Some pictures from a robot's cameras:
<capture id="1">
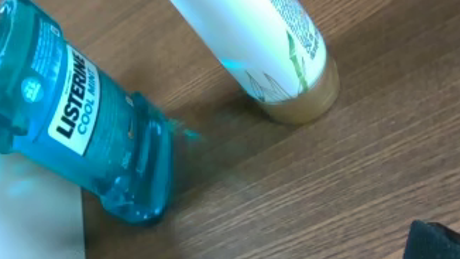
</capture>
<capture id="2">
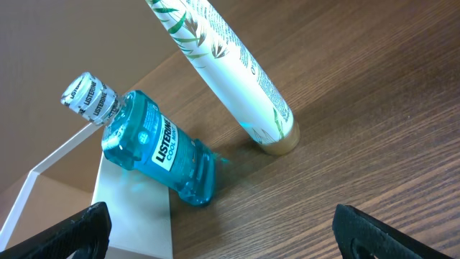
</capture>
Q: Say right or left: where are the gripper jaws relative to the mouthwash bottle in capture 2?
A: right
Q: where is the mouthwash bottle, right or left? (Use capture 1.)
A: left
